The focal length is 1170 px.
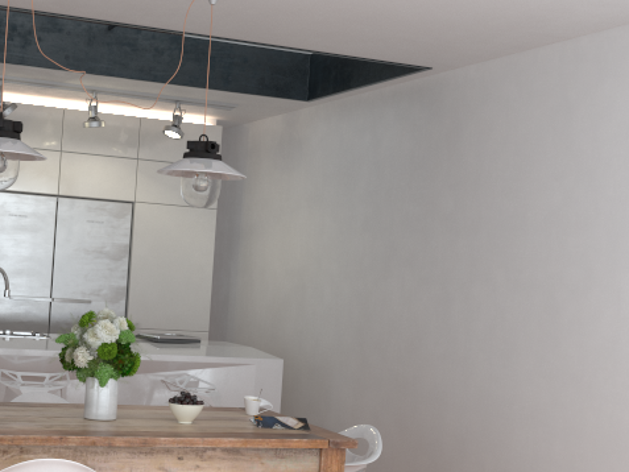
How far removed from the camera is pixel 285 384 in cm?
793

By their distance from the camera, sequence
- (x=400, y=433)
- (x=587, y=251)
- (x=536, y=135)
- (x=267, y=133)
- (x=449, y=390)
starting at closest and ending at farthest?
1. (x=587, y=251)
2. (x=536, y=135)
3. (x=449, y=390)
4. (x=400, y=433)
5. (x=267, y=133)

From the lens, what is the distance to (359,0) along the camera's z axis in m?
4.89

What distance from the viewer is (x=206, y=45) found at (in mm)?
7338

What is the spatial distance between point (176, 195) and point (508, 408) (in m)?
3.67

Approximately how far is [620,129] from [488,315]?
1214 millimetres

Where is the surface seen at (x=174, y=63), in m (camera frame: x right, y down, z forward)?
(-0.87, -1.07, 7.25)

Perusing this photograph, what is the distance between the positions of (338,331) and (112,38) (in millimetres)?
2266

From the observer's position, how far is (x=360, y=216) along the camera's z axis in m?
7.13

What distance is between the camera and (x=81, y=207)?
324 inches

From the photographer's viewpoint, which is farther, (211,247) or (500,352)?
(211,247)

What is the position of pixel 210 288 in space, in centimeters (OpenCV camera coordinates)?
(-77, 39, 864)

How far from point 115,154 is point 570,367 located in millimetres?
4188

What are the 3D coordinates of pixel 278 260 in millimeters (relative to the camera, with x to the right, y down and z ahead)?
(-251, 172, 8189)

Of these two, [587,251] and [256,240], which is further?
[256,240]

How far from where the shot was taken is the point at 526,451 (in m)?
5.45

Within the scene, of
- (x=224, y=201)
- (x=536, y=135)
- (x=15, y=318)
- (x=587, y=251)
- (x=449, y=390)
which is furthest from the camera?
(x=224, y=201)

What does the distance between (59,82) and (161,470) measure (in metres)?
3.85

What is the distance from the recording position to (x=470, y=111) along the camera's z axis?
6119mm

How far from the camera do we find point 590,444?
16.6 feet

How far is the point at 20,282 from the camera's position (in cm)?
804

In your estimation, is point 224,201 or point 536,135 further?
point 224,201

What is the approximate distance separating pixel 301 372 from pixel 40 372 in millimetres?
2041
